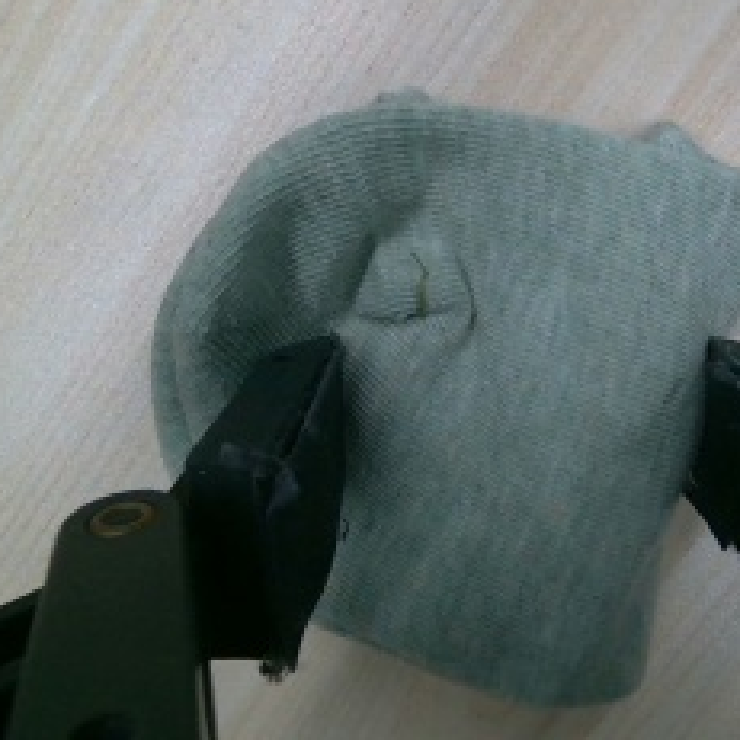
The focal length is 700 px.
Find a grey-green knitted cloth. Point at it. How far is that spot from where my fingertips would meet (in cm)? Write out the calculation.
Where the fingertips would meet: at (524, 402), depth ≈ 11.4 cm
Grey-green knitted cloth: at (523, 254), depth ≈ 9.5 cm
Forward = object depth − fingertip depth = 9.5 − 11.4 = -1.9 cm
Right of the fingertips ≈ -0.2 cm
Down from the fingertips ≈ -2.1 cm
Distance = √(forward² + right² + down²) = √((-1.9)² + (-0.2)² + (-2.1)²) = 2.8 cm
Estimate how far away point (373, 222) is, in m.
0.089
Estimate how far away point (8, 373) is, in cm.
12.3
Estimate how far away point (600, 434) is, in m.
0.099
